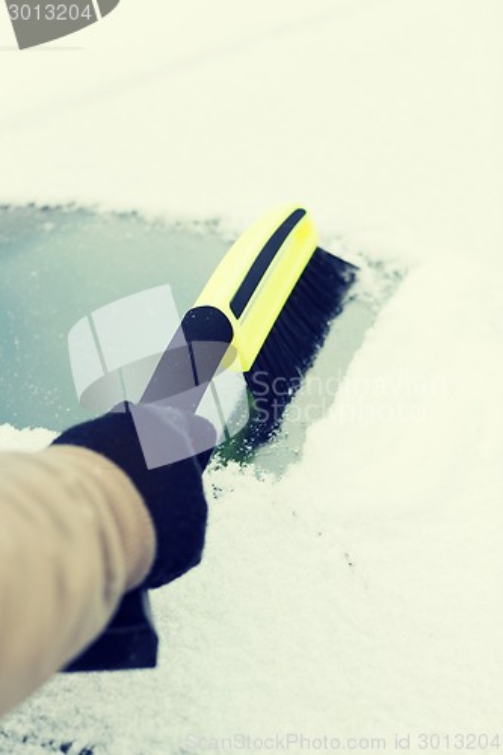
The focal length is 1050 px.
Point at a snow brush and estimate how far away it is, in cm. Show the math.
Pixel: (253, 342)
Edges: (103, 668), (307, 215)
Span in the image = sqrt((307 - 103)^2 + (668 - 215)^2) = 497 px
Physical span ≈ 43.9 cm
Distance from the camera = focal length * physical span / span in the image = 1050 * 43.9 / 497 = 92.7 cm
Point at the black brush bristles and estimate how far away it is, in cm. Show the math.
Pixel: (295, 342)
Edges: (246, 446), (336, 257)
Span in the image = sqrt((336 - 246)^2 + (446 - 257)^2) = 209 px
Physical span ≈ 19.3 cm
Distance from the camera = focal length * physical span / span in the image = 1050 * 19.3 / 209 = 97.0 cm
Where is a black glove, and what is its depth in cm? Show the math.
Pixel: (160, 480)
Edges: (127, 403), (197, 563)
Span in the image = sqrt((197 - 127)^2 + (563 - 403)^2) = 175 px
Physical span ≈ 11.6 cm
Distance from the camera = focal length * physical span / span in the image = 1050 * 11.6 / 175 = 69.6 cm
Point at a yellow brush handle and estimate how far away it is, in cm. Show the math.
Pixel: (260, 277)
Edges: (233, 366), (295, 206)
Span in the image = sqrt((295 - 233)^2 + (366 - 206)^2) = 172 px
Physical span ≈ 15.3 cm
Distance from the camera = focal length * physical span / span in the image = 1050 * 15.3 / 172 = 93.4 cm
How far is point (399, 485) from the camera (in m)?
0.853
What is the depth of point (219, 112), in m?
1.180
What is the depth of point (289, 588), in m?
0.813
